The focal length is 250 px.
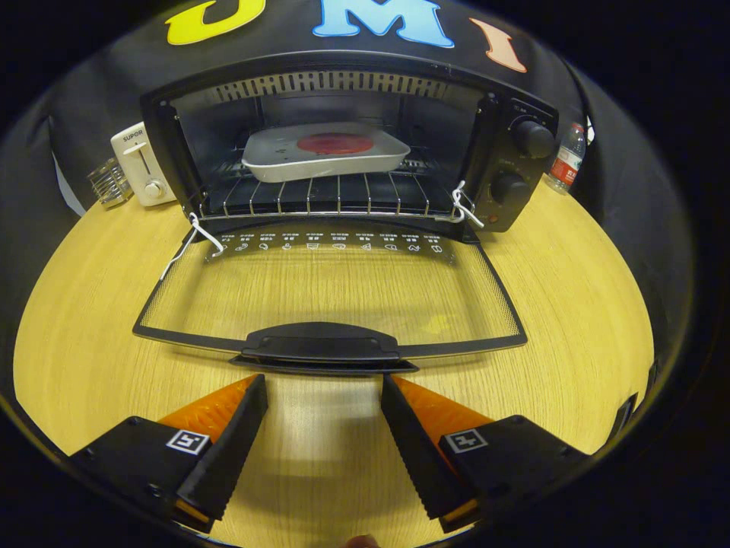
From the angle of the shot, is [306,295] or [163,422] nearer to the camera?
[163,422]

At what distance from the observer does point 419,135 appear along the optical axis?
0.280 meters

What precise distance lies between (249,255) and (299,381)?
0.436 ft

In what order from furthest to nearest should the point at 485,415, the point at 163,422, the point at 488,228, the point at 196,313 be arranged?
1. the point at 488,228
2. the point at 196,313
3. the point at 485,415
4. the point at 163,422

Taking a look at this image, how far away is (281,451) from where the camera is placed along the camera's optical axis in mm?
111

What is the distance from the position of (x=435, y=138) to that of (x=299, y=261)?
0.216 meters

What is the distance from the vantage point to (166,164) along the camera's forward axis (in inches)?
5.21

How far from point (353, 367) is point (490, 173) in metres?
0.201

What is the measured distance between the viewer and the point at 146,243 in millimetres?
212

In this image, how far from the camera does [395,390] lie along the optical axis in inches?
4.77

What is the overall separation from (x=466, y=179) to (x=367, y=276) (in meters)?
0.131

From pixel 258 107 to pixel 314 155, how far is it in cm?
20.3

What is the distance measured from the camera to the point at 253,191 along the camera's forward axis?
0.771ft

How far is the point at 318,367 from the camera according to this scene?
12.4 centimetres

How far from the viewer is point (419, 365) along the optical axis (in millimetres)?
160

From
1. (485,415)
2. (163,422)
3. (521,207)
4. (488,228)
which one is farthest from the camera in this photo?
(488,228)

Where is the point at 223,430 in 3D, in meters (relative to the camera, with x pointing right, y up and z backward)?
(-0.054, -0.072, -0.069)

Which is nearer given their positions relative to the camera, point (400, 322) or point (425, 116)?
point (400, 322)

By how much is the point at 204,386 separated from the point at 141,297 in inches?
5.10

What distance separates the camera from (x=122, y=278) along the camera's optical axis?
17.9 centimetres

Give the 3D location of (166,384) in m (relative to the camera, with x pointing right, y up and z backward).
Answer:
(-0.145, -0.096, -0.124)

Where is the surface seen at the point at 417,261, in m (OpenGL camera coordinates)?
(0.046, 0.013, -0.218)
